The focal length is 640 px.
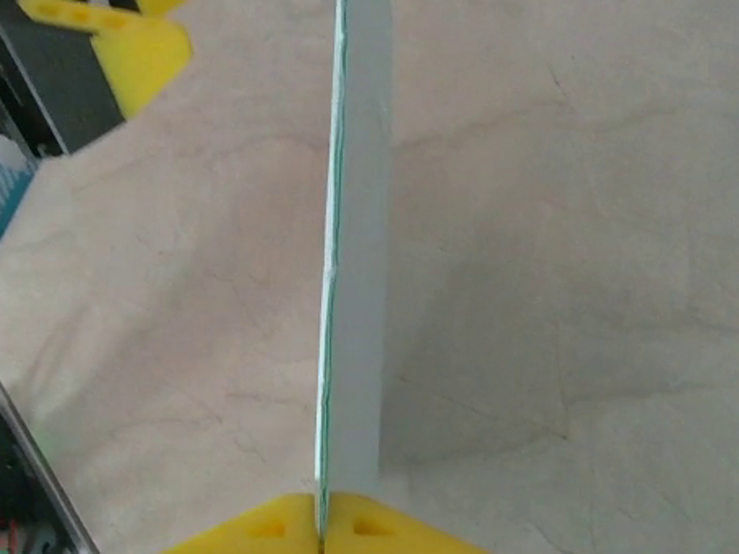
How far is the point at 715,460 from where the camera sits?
0.289 m

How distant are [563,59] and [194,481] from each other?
1.192 feet

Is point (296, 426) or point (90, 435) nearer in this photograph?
point (296, 426)

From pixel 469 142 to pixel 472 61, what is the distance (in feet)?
0.187

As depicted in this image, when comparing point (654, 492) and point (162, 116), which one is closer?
point (654, 492)

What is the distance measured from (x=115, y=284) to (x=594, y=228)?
40.5 centimetres

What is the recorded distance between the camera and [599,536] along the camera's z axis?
30.3 centimetres

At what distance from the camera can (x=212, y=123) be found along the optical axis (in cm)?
54.2

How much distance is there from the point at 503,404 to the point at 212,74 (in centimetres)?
39.0

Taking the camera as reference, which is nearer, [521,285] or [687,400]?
[687,400]

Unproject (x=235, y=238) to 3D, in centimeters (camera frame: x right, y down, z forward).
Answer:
(-10.3, -2.9, 48.8)

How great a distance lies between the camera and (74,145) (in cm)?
25.4

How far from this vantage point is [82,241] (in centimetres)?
60.2

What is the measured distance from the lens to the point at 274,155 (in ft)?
1.602

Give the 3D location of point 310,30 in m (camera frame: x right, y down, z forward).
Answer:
(-0.047, -0.195, 0.505)

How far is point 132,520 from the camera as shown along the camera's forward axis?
465 mm

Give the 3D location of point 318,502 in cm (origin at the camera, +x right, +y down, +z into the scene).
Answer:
(-0.6, 2.9, 8.0)

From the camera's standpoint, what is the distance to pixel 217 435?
44.2cm

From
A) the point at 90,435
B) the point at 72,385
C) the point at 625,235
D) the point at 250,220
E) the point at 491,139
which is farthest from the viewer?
the point at 72,385

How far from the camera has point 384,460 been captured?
1.217ft

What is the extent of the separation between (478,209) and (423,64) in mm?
119

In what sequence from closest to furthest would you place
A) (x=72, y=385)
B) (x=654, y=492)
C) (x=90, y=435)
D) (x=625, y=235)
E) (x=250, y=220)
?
(x=654, y=492) < (x=625, y=235) < (x=250, y=220) < (x=90, y=435) < (x=72, y=385)

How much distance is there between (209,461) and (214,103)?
0.302 meters
